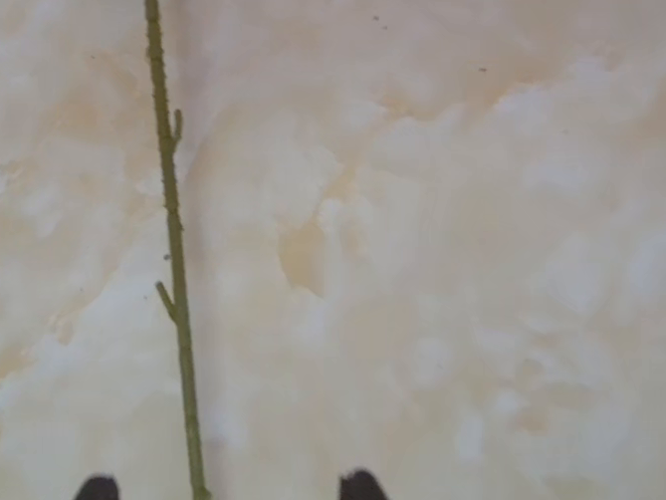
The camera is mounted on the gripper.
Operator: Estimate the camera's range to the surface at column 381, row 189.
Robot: ~20.9 cm
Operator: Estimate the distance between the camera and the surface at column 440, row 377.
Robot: ~20.9 cm
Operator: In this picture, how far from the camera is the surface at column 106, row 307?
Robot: ~20.7 cm
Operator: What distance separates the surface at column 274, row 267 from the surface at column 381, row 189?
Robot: ~4.0 cm
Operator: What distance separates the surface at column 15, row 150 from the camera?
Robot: ~20.7 cm
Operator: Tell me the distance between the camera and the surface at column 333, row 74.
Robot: ~20.9 cm
